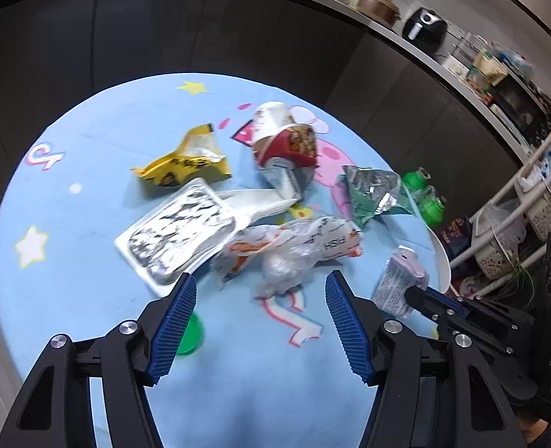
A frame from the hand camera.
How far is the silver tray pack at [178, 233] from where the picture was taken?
about 7.7 in
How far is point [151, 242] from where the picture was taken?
about 7.3 in
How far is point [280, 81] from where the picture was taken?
about 43.5 in
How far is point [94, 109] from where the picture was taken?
about 10.0 in
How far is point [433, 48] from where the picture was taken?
about 43.1 in
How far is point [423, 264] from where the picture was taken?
about 12.1 in
